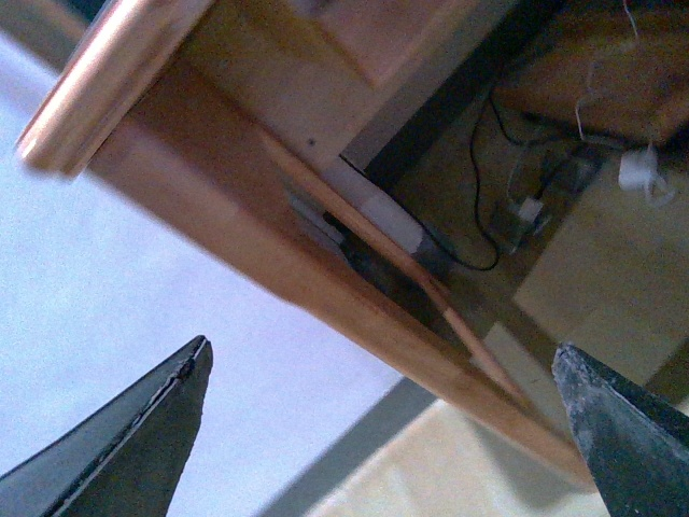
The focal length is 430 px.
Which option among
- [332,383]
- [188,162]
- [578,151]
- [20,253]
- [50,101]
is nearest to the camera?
[50,101]

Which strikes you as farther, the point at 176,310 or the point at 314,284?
the point at 176,310

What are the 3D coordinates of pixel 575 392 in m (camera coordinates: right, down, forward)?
(0.050, 0.028, 0.093)

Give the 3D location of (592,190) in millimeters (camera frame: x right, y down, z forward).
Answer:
(510, -152, 875)

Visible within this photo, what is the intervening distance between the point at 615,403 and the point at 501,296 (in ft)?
2.838

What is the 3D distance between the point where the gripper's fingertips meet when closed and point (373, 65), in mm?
160

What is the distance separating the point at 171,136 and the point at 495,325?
775 mm

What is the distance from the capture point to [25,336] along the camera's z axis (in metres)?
0.557

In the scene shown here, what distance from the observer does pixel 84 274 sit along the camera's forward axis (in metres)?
0.542

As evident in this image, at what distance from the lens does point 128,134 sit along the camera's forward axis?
20.9 centimetres

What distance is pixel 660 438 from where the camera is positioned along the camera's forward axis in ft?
0.234

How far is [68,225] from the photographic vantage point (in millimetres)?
509

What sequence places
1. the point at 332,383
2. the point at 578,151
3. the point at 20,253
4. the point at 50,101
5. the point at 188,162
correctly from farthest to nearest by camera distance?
the point at 578,151 > the point at 332,383 > the point at 20,253 > the point at 188,162 > the point at 50,101

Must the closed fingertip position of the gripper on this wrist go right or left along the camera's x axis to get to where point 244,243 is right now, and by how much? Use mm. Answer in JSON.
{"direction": "left", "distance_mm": 68}

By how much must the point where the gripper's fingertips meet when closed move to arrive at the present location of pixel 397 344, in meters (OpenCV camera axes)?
(0.034, 0.041, 0.238)

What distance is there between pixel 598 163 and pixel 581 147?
0.238 ft

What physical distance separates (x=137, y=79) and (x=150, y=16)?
0.087 feet

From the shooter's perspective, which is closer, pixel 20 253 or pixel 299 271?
pixel 299 271

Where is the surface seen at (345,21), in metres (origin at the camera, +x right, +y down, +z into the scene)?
(0.000, -0.112, 0.197)

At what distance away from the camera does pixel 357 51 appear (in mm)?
205

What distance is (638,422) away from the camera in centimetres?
7.6

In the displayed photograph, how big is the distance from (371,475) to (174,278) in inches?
23.35

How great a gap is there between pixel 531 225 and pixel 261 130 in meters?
0.601

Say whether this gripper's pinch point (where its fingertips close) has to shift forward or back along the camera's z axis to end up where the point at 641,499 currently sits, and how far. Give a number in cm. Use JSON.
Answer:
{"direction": "back", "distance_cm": 2.6}

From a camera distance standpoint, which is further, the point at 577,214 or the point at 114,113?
the point at 577,214

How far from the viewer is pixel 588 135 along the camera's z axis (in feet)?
3.051

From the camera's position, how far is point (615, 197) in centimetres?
82.8
